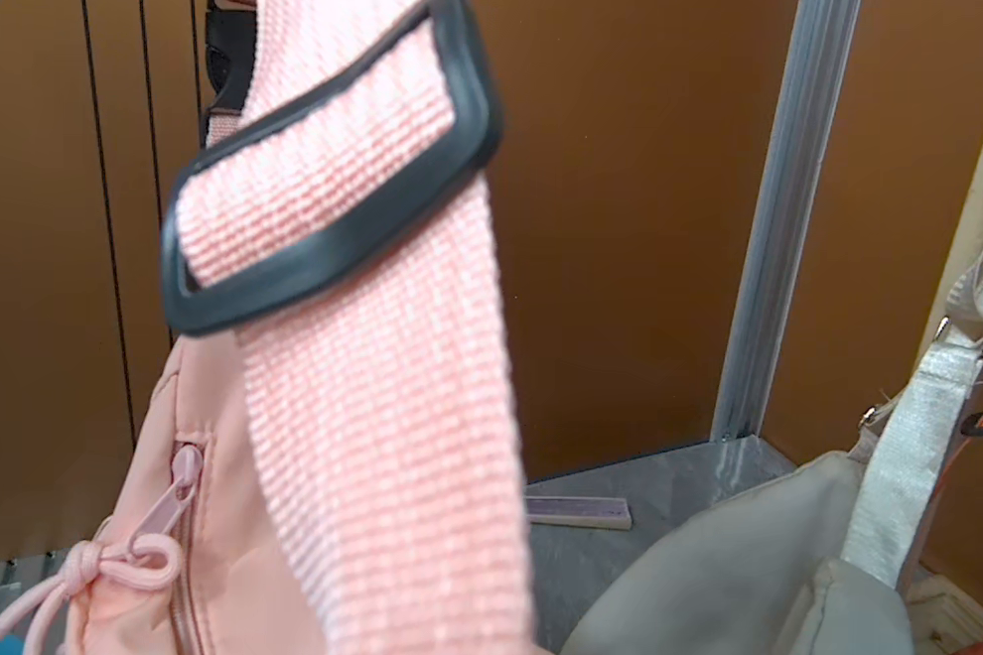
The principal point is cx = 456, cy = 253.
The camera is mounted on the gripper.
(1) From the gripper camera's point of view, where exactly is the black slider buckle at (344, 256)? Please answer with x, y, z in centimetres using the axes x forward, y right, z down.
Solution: (6.9, -1.1, 0.2)
